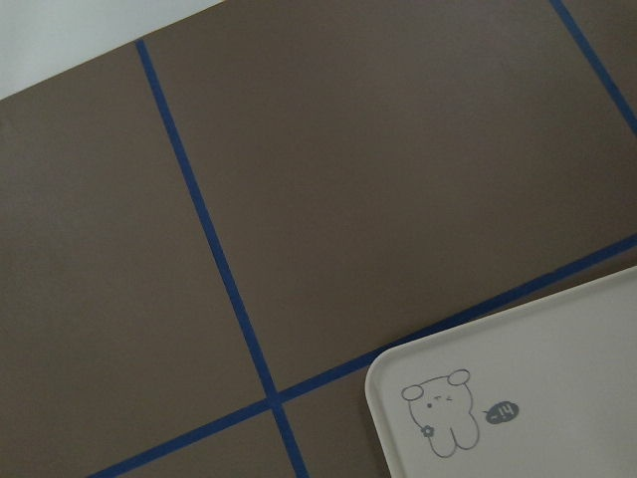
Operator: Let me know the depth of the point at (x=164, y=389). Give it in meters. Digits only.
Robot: 0.408
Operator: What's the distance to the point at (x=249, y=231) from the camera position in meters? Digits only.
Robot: 0.432
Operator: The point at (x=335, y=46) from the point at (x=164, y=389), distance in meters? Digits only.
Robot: 0.366
